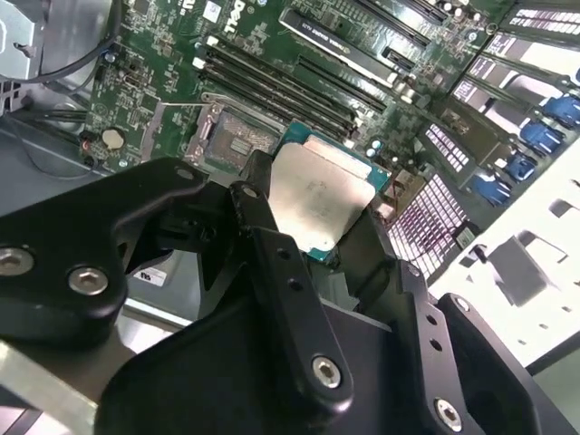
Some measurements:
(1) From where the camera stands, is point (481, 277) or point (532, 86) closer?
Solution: point (532, 86)
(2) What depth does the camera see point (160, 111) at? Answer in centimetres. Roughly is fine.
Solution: 32 cm
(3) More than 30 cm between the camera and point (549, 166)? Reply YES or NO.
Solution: NO
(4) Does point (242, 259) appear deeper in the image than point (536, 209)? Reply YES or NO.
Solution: NO
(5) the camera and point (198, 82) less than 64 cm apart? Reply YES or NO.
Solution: YES
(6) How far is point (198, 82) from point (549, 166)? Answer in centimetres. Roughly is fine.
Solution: 27 cm
